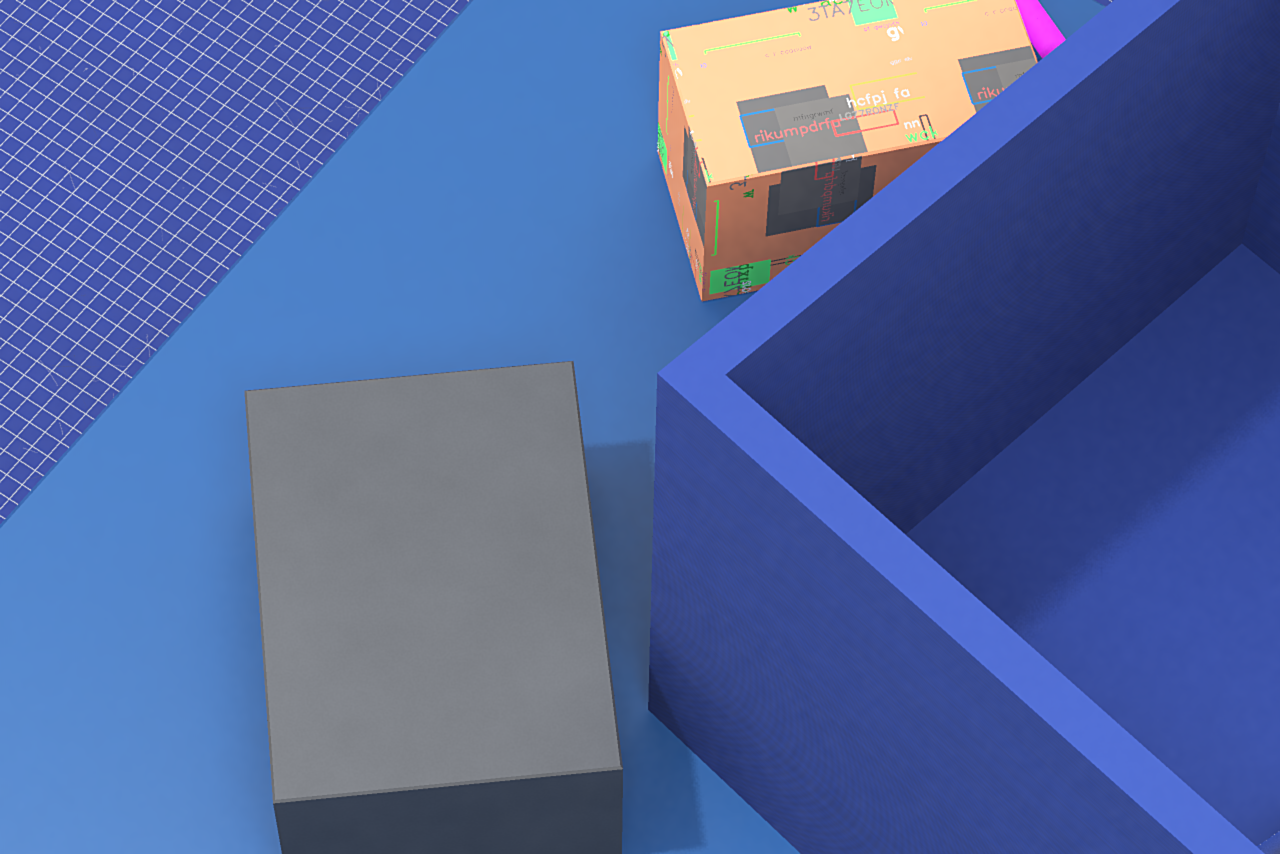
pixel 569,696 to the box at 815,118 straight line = 0.8 feet
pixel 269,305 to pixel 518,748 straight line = 0.8 feet
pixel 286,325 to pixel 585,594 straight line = 0.6 feet
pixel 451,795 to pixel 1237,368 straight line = 1.1 feet
